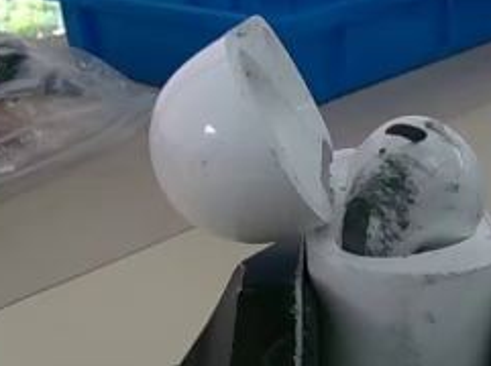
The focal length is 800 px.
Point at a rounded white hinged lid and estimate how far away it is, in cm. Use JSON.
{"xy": [237, 129], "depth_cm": 7.1}
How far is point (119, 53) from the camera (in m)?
0.522
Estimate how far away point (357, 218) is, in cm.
7.6
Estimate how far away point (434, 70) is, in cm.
55.6
